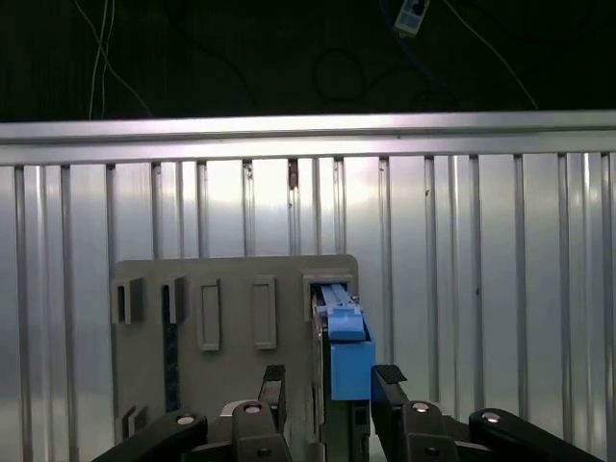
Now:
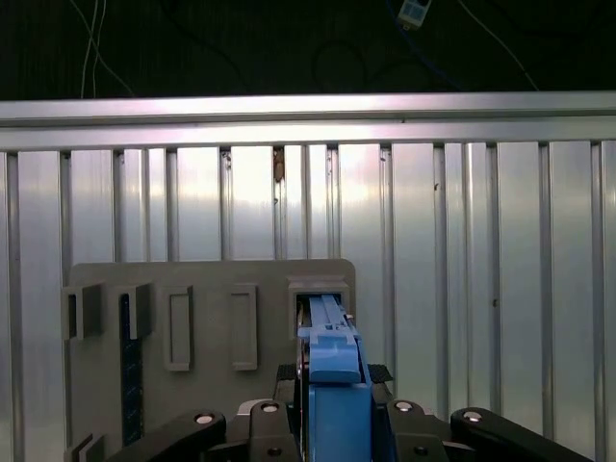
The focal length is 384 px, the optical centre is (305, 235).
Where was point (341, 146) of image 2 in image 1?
[346, 159]
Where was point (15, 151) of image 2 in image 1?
[68, 164]
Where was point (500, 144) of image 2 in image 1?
[481, 156]
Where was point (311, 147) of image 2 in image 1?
[320, 160]
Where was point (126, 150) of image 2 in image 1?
[163, 163]
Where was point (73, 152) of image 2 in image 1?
[117, 165]
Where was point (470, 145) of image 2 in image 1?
[455, 157]
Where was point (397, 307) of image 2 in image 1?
[395, 295]
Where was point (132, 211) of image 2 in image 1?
[168, 215]
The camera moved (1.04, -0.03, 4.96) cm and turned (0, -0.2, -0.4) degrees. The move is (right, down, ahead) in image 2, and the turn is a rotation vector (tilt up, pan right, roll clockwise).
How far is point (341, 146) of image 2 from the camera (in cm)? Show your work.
Match in image 1: (346, 159)
Lens distortion: small
Without the rotation = (346, 159) rotated by (0, 0.2, 0.4) degrees = (348, 159)
Parallax in y = 159 - 146 = 13 px
Pixels from centre = 159 - 235 = -76 px
Depth = (focal length * move down - pixels from centre * move ahead) / parallax = (384 * (-0.03) - (-76) * 4.96) / 13 = (-11.52 - (-376.96)) / 13 = 365.44 / 13 = 28.1 cm
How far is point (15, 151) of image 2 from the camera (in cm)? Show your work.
Match in image 1: (68, 164)
Lens distortion: small
Without the rotation = (68, 164) rotated by (0, 0.2, 0.4) degrees = (70, 163)
Parallax in x = 70 - 15 = 55 px
Pixels from centre = 70 - 305 = -235 px
Depth = (focal length * move right - pixels from centre * move ahead) / parallax = (384 * 1.04 - (-235) * 4.96) / 55 = (399.36 - (-1165.6)) / 55 = 1564.96 / 55 = 28.5 cm
